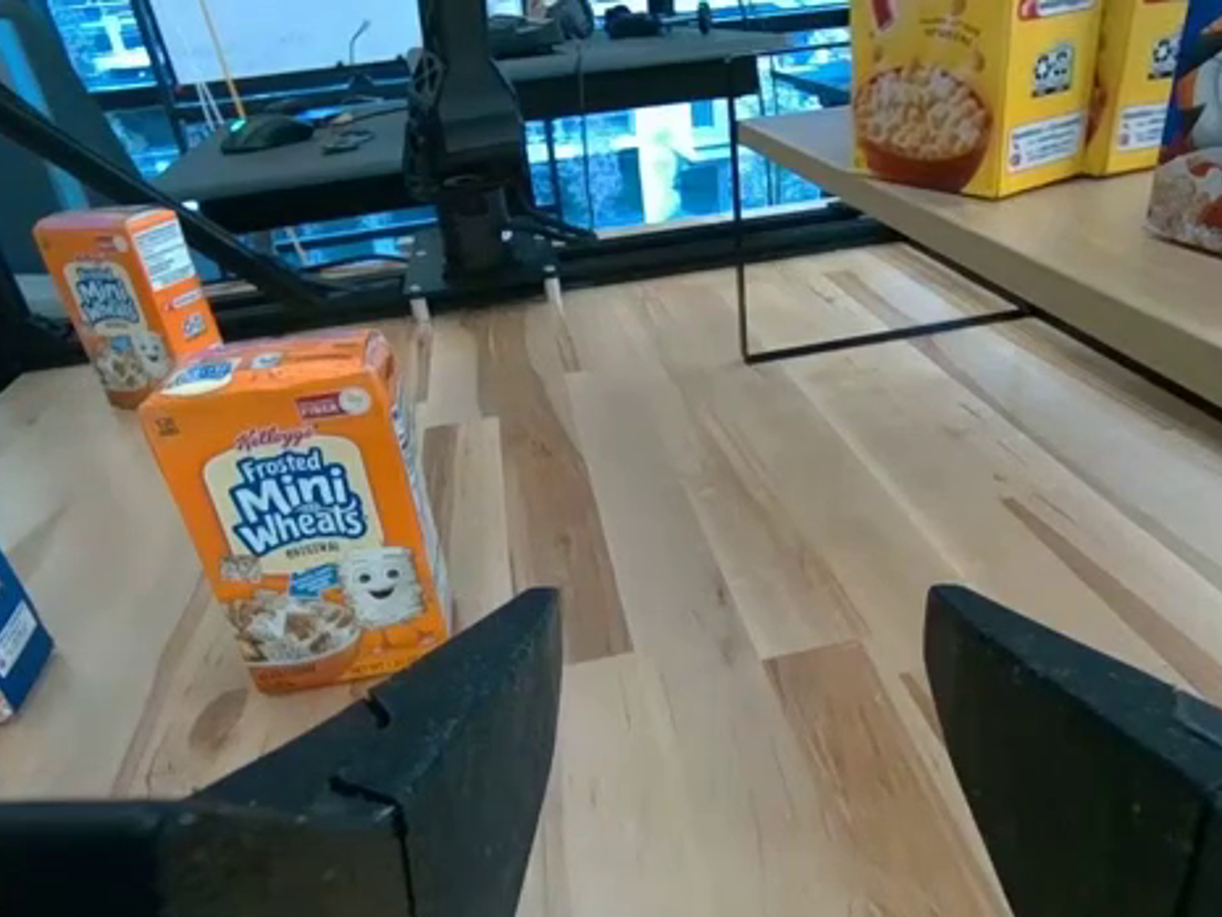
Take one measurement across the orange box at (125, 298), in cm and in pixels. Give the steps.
Real span ~ 8.4 cm
Endpoints: (73, 319), (192, 271)
Apparent span = sqrt((192 - 73)**2 + (319 - 271)**2) = 128 px
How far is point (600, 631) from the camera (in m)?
0.338
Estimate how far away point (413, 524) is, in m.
0.299
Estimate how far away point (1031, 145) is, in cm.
27.7
